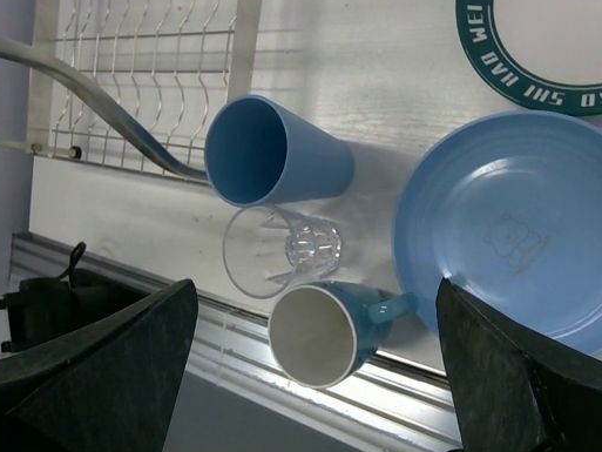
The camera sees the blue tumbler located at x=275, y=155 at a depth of 43.6 centimetres.
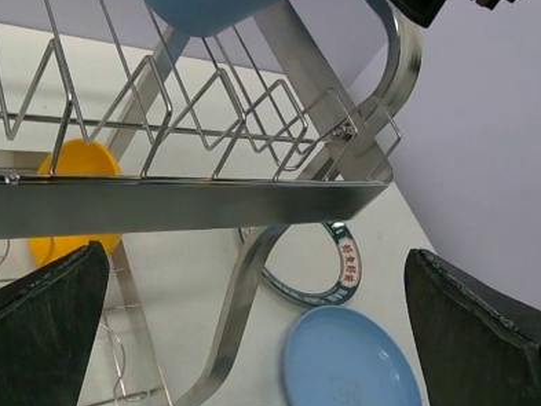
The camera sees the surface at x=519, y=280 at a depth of 87.4 centimetres.
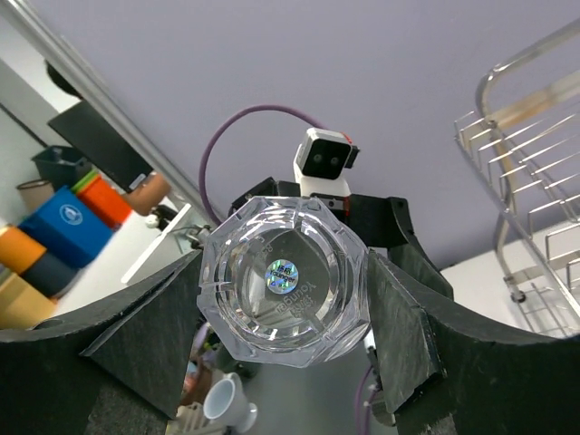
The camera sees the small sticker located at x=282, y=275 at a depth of 14.1 centimetres.
